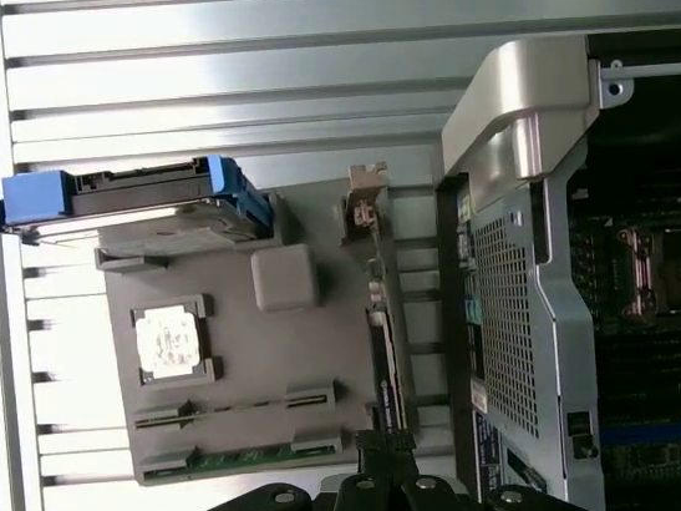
Q: Not the length, the width: how wide is the white label seen at (x=166, y=330)? Use cm.
A: Close to 4.5 centimeters.
Q: What is the depth value of the white label seen at (x=166, y=330)? Use cm.
A: About 34.8 centimeters.
